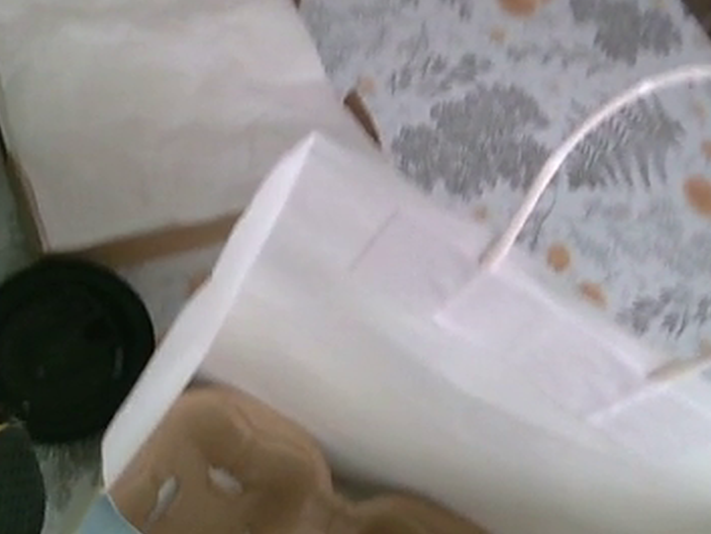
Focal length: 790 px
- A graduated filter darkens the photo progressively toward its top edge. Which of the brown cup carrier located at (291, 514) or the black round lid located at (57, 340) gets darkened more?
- the black round lid
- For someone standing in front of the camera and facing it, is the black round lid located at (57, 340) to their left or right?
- right
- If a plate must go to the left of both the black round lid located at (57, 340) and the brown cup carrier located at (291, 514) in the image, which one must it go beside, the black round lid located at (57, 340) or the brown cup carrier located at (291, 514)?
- the black round lid
